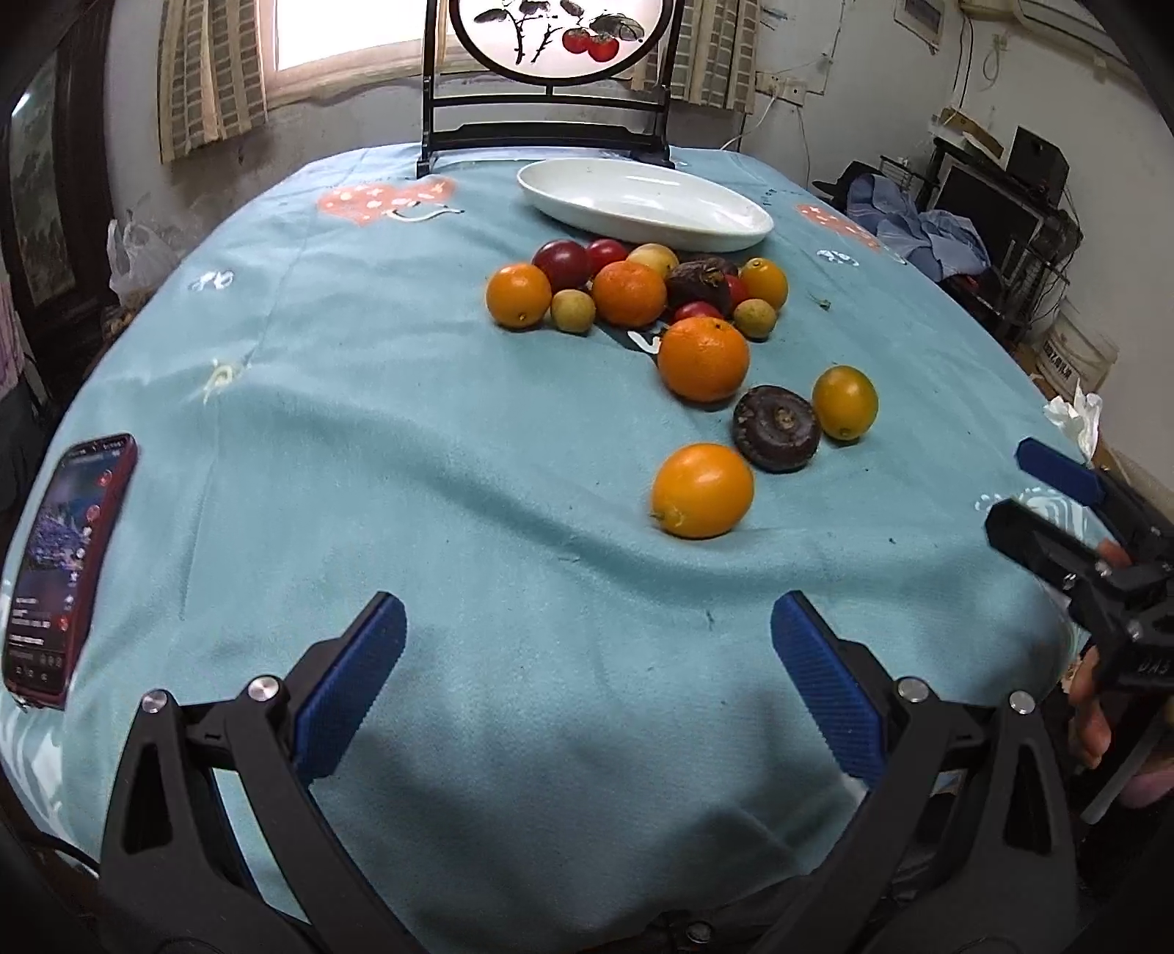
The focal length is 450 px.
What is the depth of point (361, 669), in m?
0.081
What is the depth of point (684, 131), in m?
1.021
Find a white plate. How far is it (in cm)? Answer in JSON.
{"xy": [625, 200], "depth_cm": 42.7}
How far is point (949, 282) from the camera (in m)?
0.770
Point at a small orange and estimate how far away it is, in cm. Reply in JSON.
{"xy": [703, 488], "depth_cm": 15.2}
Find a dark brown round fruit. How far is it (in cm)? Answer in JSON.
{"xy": [776, 428], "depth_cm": 19.0}
